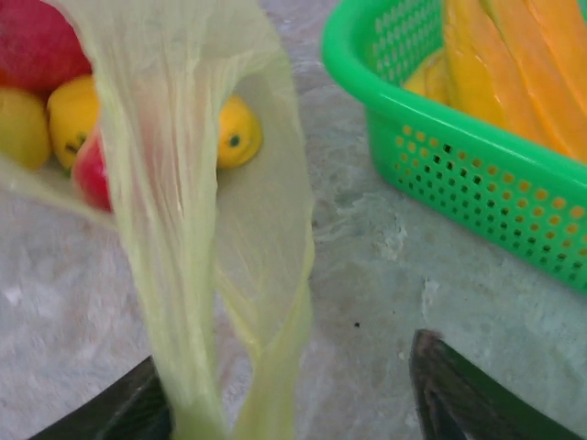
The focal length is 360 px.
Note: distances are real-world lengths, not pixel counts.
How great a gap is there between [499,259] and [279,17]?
0.320 meters

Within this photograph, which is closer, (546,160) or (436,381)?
(436,381)

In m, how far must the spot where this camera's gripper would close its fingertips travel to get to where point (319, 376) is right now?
0.097

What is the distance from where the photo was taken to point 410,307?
197 mm

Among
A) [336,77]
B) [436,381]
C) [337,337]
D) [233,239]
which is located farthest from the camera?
[233,239]

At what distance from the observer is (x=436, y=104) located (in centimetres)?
14.4

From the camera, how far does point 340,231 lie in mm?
227

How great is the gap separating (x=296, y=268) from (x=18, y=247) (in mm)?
183

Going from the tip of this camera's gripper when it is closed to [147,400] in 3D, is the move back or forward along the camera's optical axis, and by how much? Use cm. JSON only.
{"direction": "back", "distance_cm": 3.0}

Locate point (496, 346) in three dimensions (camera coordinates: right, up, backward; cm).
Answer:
(10.3, -6.5, -18.4)

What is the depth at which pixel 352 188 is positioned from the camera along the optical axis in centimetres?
24.5

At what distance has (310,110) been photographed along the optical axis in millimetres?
291

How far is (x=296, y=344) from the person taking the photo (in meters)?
0.186

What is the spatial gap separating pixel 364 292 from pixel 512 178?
95 millimetres

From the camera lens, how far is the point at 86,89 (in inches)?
8.61

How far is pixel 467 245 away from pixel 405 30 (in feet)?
0.463

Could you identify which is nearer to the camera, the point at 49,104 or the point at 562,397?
the point at 562,397

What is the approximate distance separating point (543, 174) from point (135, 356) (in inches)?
8.08

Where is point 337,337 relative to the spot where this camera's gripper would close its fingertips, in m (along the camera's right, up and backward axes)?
(0.020, -0.028, -0.096)

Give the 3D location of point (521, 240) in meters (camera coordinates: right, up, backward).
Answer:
(0.117, -0.010, -0.185)

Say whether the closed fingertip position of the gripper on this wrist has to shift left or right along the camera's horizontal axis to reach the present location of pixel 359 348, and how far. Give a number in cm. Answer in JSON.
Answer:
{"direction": "right", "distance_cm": 3.1}

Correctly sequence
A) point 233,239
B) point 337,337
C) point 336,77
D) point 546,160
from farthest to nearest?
1. point 233,239
2. point 337,337
3. point 336,77
4. point 546,160

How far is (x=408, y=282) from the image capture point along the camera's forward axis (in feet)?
0.674

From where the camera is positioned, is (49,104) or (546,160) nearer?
(546,160)

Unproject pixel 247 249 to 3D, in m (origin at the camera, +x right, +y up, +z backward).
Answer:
(-0.030, -0.018, -0.216)

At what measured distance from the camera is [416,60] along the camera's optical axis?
0.248m

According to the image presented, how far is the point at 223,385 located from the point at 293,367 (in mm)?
36
